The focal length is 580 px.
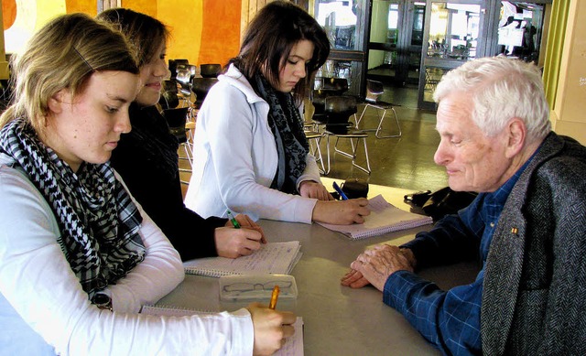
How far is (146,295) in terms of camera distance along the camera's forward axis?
1.41 metres

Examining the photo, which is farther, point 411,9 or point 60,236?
point 411,9

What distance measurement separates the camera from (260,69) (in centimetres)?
243

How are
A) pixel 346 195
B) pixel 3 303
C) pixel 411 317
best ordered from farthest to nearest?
pixel 346 195 → pixel 411 317 → pixel 3 303

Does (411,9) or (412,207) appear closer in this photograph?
(412,207)

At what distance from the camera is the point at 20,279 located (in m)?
1.04

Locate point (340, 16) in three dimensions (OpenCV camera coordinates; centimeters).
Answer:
(104, -359, 1294)

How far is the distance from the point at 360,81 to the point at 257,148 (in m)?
11.1

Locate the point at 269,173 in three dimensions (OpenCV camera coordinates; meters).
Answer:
(-0.10, -0.02, 2.42)

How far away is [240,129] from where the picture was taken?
2.29 meters

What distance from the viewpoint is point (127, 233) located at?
149 cm

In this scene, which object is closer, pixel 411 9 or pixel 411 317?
pixel 411 317

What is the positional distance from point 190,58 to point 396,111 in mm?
4469

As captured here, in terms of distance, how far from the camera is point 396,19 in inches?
617

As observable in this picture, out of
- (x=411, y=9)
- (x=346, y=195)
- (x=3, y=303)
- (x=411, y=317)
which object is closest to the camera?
(x=3, y=303)

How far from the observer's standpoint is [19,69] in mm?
1266

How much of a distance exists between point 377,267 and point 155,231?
0.62 meters

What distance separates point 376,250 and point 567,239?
0.63 metres

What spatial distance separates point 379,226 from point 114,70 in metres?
1.18

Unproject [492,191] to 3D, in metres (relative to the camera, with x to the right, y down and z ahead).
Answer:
(0.54, 0.04, 1.57)

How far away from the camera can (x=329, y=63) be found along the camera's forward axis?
13.2 m

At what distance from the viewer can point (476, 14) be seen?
1181 centimetres

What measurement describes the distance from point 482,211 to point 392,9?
49.5ft
